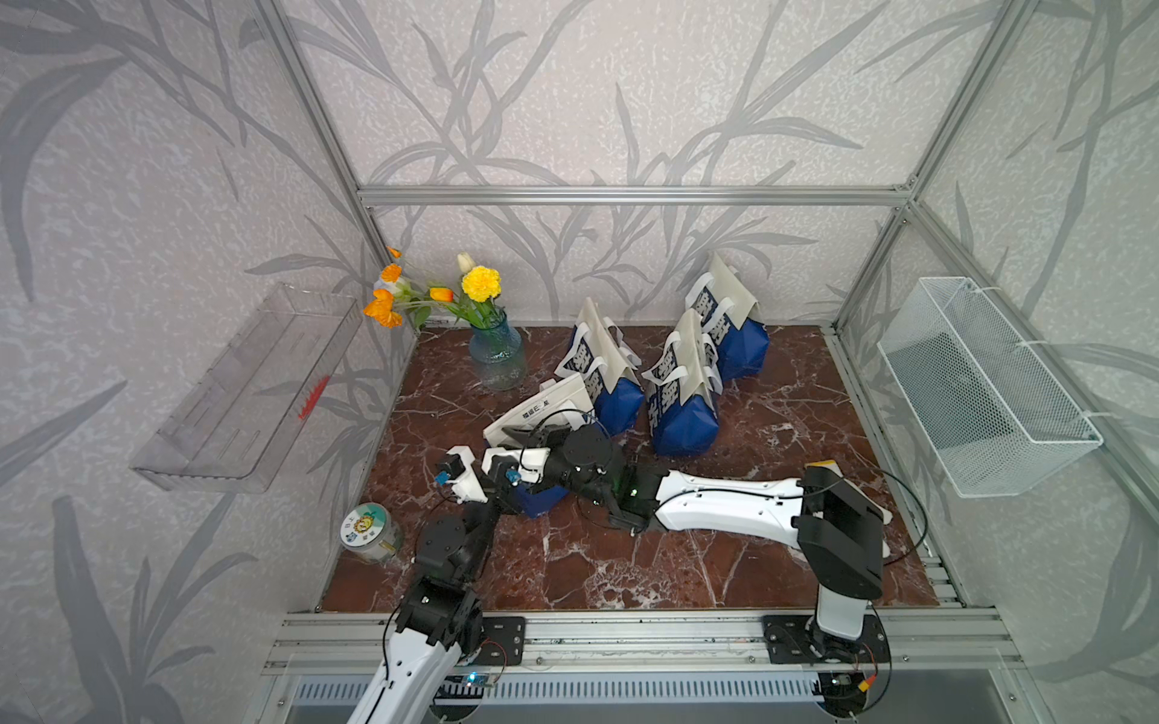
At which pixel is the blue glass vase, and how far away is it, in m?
(497, 358), 1.010 m
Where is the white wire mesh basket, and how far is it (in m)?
(1006, 441), 0.616 m
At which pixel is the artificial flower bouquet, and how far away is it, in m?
(394, 294), 0.929 m
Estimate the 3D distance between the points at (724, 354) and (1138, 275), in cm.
61.7
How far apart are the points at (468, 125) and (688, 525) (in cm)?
83.0
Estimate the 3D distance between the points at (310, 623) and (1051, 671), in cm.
122.3
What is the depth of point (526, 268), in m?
1.14
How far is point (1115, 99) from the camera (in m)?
0.60
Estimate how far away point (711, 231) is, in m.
1.07
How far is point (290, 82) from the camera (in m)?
0.78
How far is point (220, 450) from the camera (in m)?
0.62
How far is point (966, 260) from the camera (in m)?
0.83
